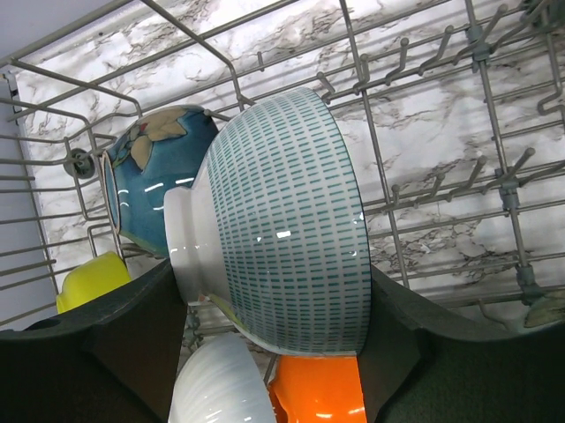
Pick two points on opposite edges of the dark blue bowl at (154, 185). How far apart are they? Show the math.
True size: about 9.8 cm
Opposite edges: (123, 235), (175, 106)
Size in pixels = sqrt((175 - 123)^2 + (235 - 106)^2) = 139 px
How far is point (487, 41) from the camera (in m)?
0.290
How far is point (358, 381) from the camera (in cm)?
22.6
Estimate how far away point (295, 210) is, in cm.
9.9
